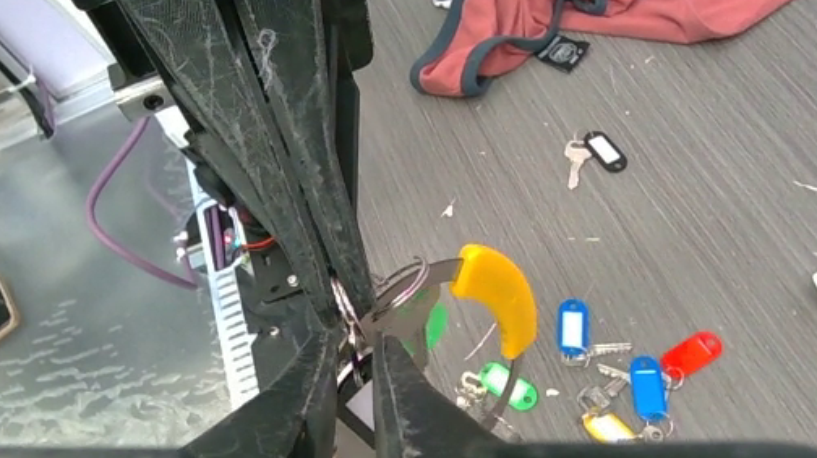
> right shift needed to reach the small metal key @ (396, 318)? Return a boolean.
true
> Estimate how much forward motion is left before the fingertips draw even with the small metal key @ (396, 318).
roughly 1.3 cm
